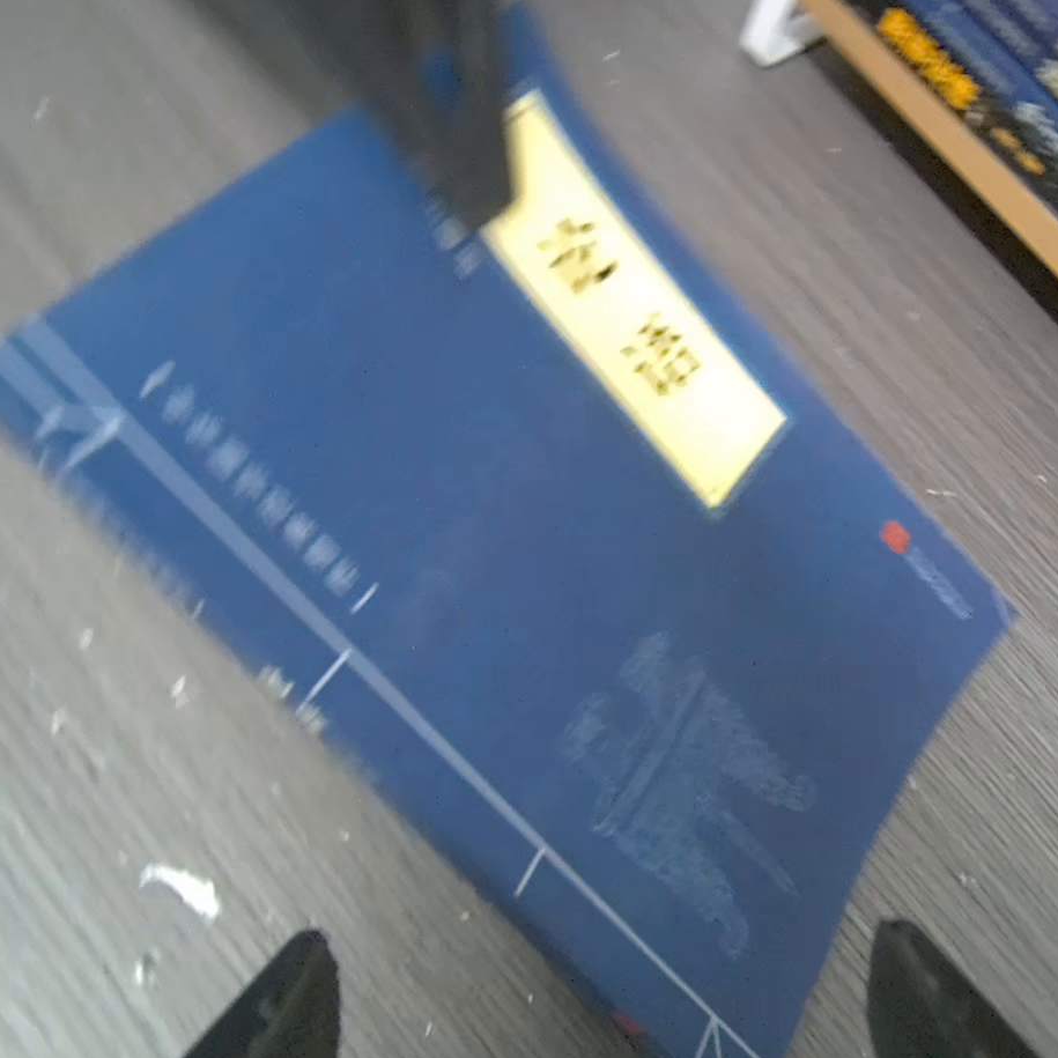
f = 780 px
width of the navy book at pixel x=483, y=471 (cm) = 18
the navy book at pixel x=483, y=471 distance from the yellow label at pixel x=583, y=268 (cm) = 5
